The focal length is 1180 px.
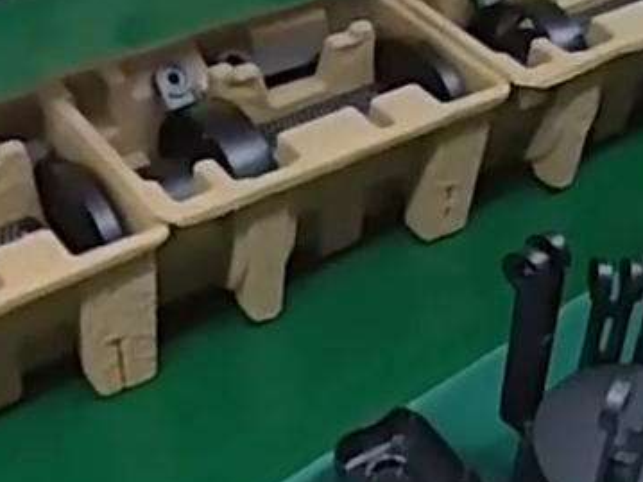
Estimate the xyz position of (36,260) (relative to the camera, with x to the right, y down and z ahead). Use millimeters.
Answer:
(-129, 10, 558)

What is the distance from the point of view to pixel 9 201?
2.059 feet

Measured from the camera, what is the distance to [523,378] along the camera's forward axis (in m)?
0.544

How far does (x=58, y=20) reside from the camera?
46.10 inches

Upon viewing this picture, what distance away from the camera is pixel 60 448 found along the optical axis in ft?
2.123

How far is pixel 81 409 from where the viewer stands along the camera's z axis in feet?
2.155

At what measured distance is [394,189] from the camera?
73.4 centimetres

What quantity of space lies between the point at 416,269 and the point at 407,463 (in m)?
0.189

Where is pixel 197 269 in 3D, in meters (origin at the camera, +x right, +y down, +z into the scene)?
(-0.064, 0.016, 0.633)

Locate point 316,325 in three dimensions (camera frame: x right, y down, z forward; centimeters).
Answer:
(-0.3, 5.2, 73.1)

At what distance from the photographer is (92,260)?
1.867 ft

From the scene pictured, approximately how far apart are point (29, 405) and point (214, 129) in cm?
17.6

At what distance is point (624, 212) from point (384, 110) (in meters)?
0.244

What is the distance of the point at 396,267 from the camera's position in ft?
2.446

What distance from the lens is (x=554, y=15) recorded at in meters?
0.749
